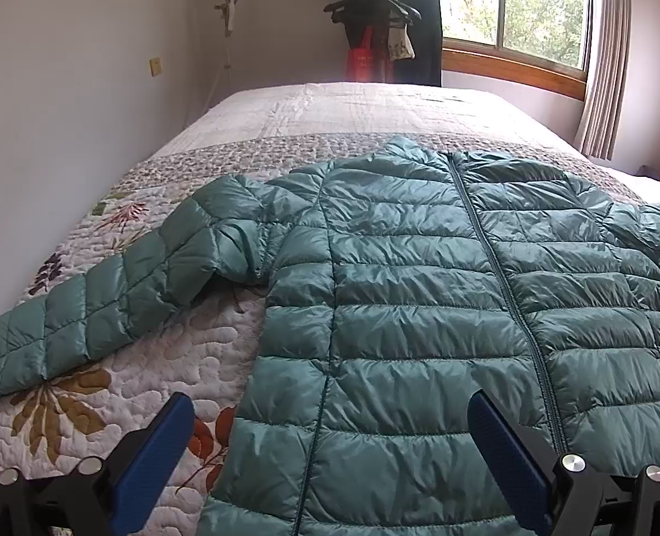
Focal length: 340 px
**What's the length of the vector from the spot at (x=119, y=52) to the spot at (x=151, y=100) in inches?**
Approximately 12.8 inches

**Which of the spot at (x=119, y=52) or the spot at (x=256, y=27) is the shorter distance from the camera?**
The spot at (x=119, y=52)

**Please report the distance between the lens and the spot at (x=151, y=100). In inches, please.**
Approximately 50.9 inches

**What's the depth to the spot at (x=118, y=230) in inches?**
Approximately 16.0 inches

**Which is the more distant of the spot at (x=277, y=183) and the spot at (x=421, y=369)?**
The spot at (x=277, y=183)

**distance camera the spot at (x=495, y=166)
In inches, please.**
Approximately 15.8 inches

